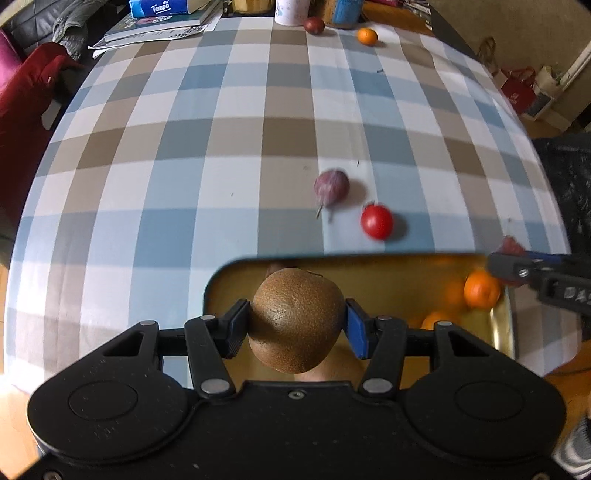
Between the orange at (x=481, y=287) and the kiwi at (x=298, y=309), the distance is 220 millimeters.
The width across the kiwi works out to 45 millimeters.
